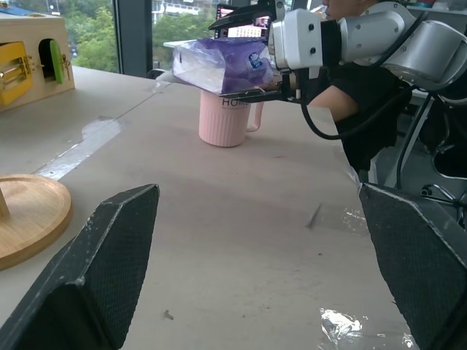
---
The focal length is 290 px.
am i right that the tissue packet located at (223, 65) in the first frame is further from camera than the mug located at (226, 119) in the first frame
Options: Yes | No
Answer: No
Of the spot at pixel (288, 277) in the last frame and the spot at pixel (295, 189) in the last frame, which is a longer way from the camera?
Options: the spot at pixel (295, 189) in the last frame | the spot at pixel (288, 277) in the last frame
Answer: the spot at pixel (295, 189) in the last frame
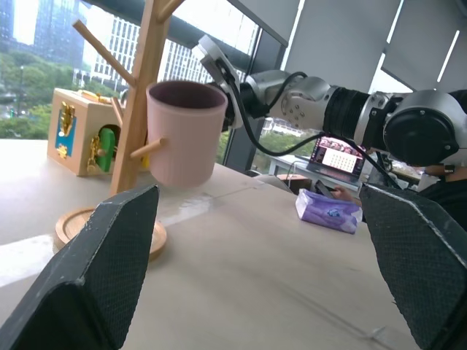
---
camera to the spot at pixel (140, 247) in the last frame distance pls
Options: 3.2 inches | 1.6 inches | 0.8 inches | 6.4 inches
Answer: 3.2 inches
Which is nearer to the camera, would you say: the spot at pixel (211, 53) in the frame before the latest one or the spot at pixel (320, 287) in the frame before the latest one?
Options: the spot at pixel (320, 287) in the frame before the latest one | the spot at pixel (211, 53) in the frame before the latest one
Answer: the spot at pixel (320, 287) in the frame before the latest one
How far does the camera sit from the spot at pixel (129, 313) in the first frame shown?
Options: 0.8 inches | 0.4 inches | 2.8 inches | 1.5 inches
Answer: 2.8 inches
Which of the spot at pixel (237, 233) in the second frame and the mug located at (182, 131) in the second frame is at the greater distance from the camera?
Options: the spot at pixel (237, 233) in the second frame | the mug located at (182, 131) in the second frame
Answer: the spot at pixel (237, 233) in the second frame
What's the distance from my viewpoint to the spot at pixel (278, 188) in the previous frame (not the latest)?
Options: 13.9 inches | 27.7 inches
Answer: 13.9 inches
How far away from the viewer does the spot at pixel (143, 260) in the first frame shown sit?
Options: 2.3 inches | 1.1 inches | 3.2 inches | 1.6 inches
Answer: 3.2 inches
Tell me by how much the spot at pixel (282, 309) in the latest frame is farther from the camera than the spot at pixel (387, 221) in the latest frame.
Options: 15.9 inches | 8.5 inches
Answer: 8.5 inches
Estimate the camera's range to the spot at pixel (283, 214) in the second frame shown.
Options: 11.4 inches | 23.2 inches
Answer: 23.2 inches
